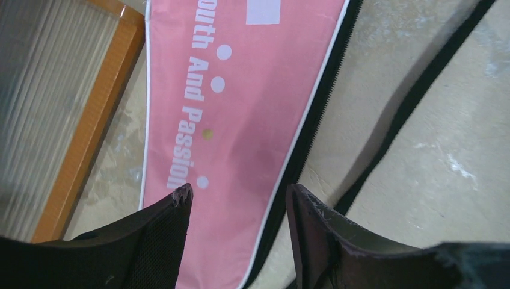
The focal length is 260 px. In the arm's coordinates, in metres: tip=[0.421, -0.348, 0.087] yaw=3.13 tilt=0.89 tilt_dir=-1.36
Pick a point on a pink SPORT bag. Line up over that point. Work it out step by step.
Pink SPORT bag: at (245, 56)
Going straight down, the gripper lands at: (263, 182)
Gap right in the picture ≈ -0.012 m
Gap up in the picture ≈ 0.091 m
Picture right, in the arm's axes = (cos(yaw), sin(yaw)) = (cos(3.13), sin(3.13)) = (-1.000, 0.012)
Picture up, in the arm's axes = (-sin(yaw), cos(yaw)) = (-0.012, -1.000)
Move = gap right · picture right + gap up · picture up = -0.012 · (-1.000, 0.012) + 0.091 · (-0.012, -1.000) = (0.011, -0.091) m
Target = tip + move = (0.421, -0.348) + (0.011, -0.091) = (0.432, -0.439) m
Length of the move = √(0.011² + (-0.091)²) = 0.092 m
Lined up to begin with (within 0.02 m)? 0.092 ≥ 0.02, so no
